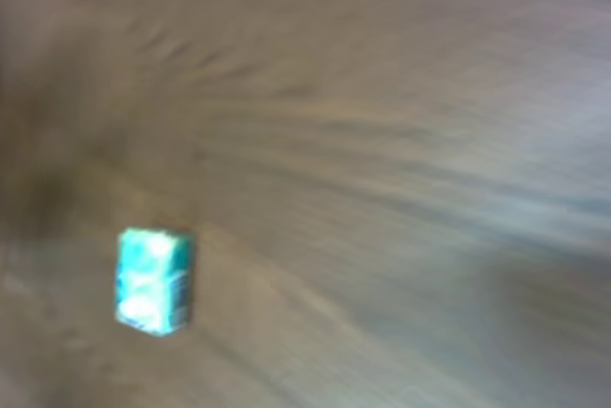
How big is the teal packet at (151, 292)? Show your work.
Real size ~ 7.8 cm
Opposite edges: (149, 332), (156, 230)
Apparent size = sqrt((156 - 149)**2 + (332 - 230)**2) = 102 px
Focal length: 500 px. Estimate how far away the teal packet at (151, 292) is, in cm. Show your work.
Distance = focal length * real size / apparent size = 500 * 7.8 / 102 = 38.2 cm
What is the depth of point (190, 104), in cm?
37.9
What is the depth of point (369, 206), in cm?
30.7
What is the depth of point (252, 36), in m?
0.343
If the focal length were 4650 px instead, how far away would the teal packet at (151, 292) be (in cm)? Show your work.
Distance = focal length * real size / apparent size = 4650 * 7.8 / 102 = 355.6 cm
